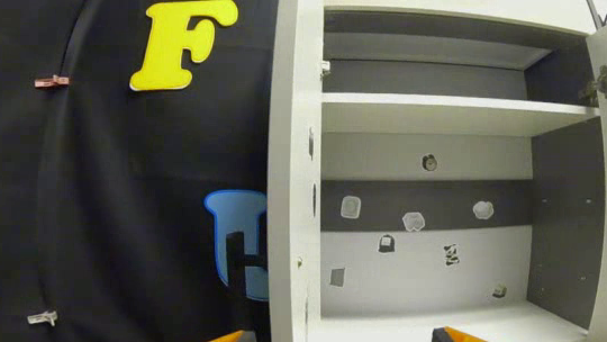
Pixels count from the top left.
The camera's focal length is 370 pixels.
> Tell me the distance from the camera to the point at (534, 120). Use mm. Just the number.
557
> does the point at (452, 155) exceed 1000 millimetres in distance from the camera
no
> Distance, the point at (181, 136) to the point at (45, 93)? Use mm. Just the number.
430
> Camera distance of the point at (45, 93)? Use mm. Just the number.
771
